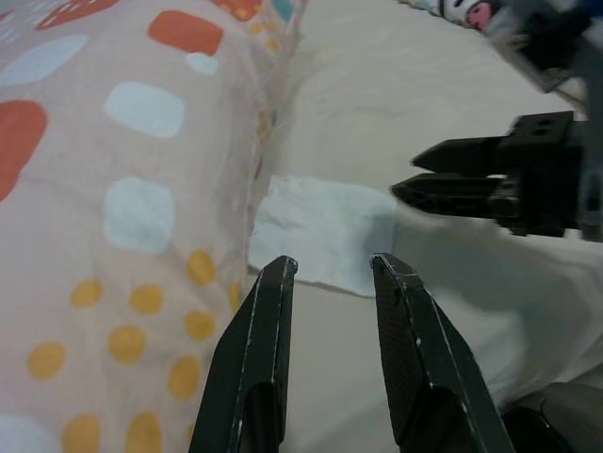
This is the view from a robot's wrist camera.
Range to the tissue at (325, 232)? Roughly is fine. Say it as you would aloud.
two hundred ninety-eight millimetres
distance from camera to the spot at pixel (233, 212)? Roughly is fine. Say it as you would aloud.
two hundred twenty millimetres
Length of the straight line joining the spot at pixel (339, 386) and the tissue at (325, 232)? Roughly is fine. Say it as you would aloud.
one hundred fourteen millimetres
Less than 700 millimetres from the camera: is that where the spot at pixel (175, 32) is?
yes
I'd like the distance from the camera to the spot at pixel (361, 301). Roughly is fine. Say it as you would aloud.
two hundred fifty-nine millimetres
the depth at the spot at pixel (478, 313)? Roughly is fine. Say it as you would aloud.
two hundred forty-nine millimetres
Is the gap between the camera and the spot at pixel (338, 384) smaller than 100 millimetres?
no
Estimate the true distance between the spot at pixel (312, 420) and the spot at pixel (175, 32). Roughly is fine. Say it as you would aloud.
two hundred seventy-one millimetres
